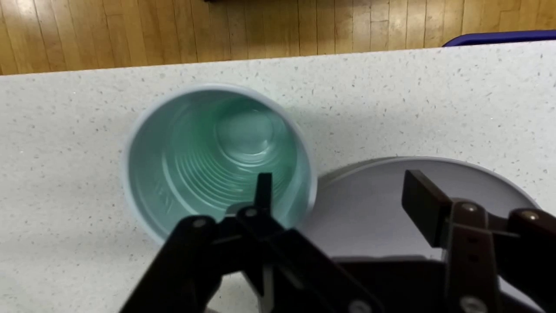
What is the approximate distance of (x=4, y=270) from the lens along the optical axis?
0.309 meters

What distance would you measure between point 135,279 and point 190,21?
0.953 meters

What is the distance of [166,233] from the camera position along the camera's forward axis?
16.3 centimetres

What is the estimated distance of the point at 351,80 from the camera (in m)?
0.249

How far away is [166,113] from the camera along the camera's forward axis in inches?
6.03

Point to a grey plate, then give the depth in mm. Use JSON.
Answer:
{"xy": [364, 209], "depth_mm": 275}

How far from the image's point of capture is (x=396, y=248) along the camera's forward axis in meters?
0.284

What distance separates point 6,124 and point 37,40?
1.095 meters

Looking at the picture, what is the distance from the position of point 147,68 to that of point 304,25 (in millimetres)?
890

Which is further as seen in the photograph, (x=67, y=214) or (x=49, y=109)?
(x=67, y=214)

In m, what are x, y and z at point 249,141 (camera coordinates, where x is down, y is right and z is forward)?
(-0.010, -0.026, 0.265)

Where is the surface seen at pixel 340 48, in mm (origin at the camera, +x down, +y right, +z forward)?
(-349, 201, 1064)

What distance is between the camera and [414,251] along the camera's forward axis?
0.933ft

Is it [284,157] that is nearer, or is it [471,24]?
[284,157]

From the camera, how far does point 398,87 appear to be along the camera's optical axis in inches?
9.82

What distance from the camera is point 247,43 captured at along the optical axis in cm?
107.1

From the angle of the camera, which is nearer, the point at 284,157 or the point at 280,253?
the point at 280,253
